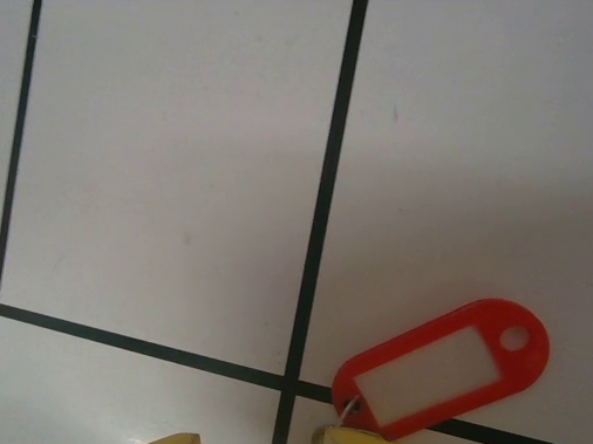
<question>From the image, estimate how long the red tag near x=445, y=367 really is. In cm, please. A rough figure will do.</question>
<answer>5 centimeters</answer>
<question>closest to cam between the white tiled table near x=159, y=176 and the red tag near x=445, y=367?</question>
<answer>the red tag</answer>
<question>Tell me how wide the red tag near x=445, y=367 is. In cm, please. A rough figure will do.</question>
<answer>2 centimeters</answer>
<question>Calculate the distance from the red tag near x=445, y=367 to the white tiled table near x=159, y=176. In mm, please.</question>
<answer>89 millimeters</answer>
